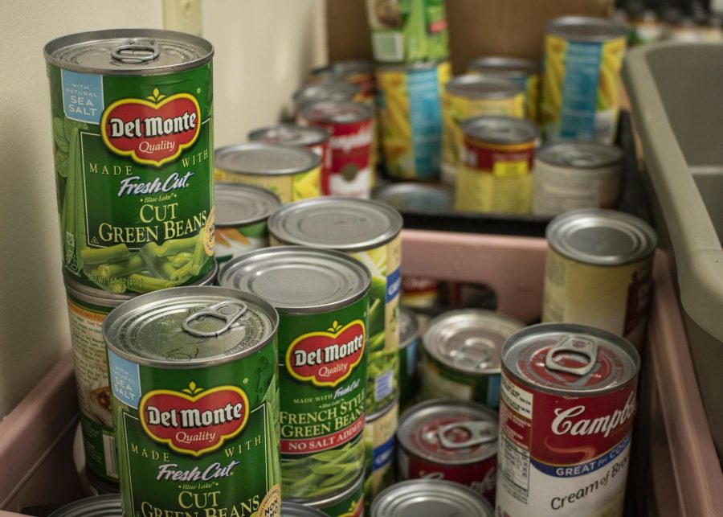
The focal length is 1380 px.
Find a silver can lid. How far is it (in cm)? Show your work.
Location: (189, 326)
Endpoints: (103, 333), (278, 322)
Apparent span = sqrt((278 - 103)**2 + (333 - 322)**2) = 175 px
Real span ~ 7.5 cm
Depth = focal length * real span / apparent span = 1380 * 7.5 / 175 = 59.1 cm
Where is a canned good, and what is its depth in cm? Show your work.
Location: (133, 157)
Endpoints: (126, 29), (138, 292)
Apparent span = sqrt((138 - 126)**2 + (292 - 29)**2) = 263 px
Real span ~ 11.6 cm
Depth = focal length * real span / apparent span = 1380 * 11.6 / 263 = 60.9 cm
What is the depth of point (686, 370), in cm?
70.8
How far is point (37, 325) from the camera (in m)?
0.688
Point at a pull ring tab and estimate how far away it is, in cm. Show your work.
Location: (217, 313)
Endpoints: (183, 329), (247, 305)
Apparent span = sqrt((247 - 183)**2 + (329 - 305)**2) = 68 px
Real span ~ 3.0 cm
Depth = focal length * real span / apparent span = 1380 * 3.0 / 68 = 60.9 cm
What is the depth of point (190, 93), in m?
0.601
